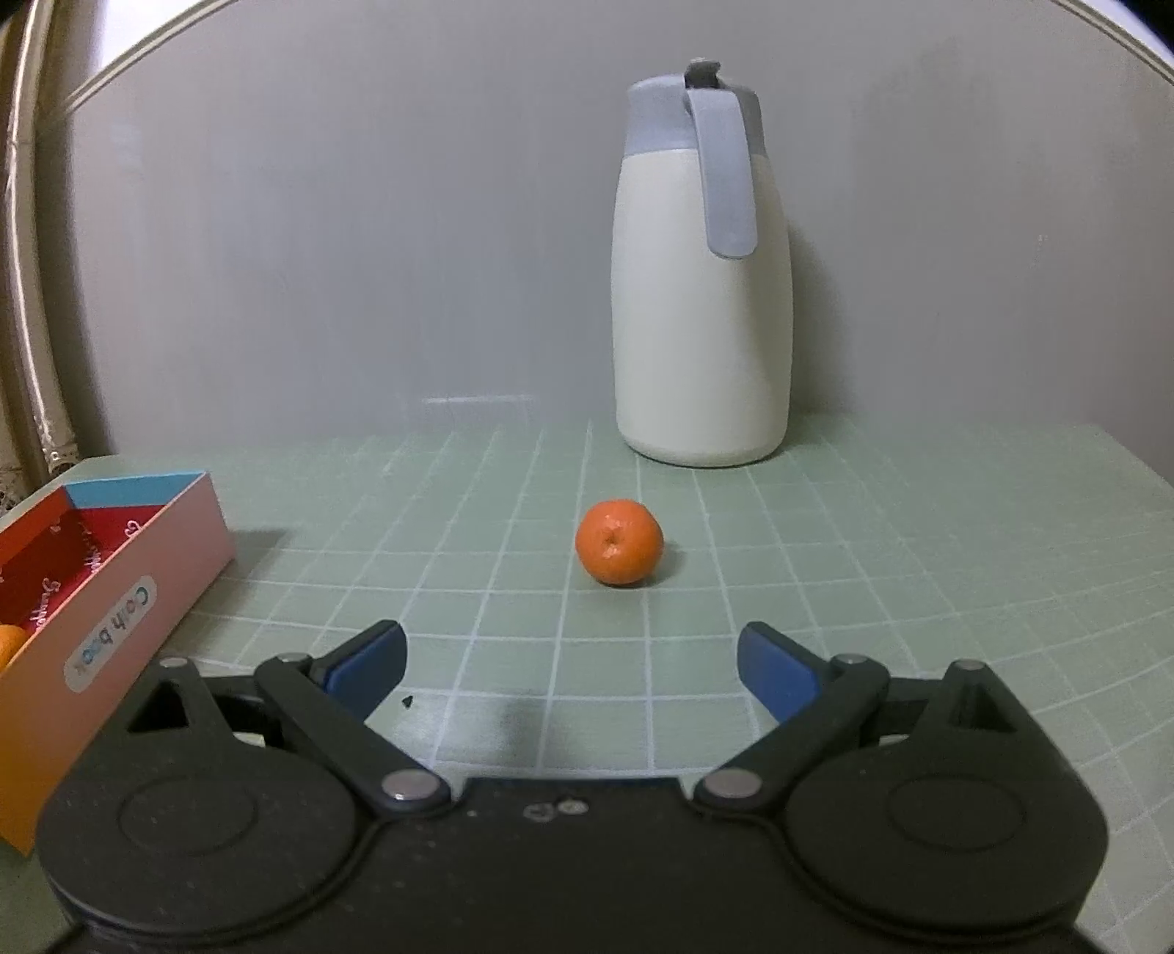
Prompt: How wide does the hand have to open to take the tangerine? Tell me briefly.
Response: Edge to edge, the tangerine spans 1.5 in.

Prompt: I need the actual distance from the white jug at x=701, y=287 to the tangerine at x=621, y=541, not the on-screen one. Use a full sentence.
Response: The 3D distance between the white jug and the tangerine comes to 6.5 in.

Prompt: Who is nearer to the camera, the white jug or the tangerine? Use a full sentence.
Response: From the camera's viewpoint, the closer of the white jug and the tangerine is the tangerine.

